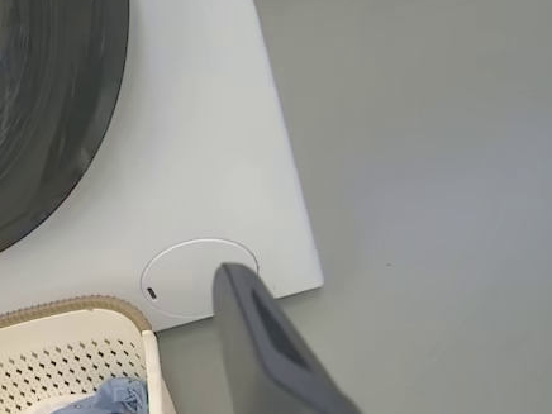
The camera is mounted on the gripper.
1. Camera-to-point at (275, 13) range? [centimeters]
102.6
2. Camera-to-point at (95, 361) range? [centimeters]
54.4
3. Camera-to-point at (62, 374) range? [centimeters]
55.1
4. Camera-to-point at (148, 20) range? [centimeters]
39.6
5. Camera-to-point at (198, 200) range? [centimeters]
51.0
6. Camera-to-point at (262, 237) range? [centimeters]
55.4
7. How far apart, point to point, are the point at (275, 13) and the point at (95, 361)? [centimeters]
67.4
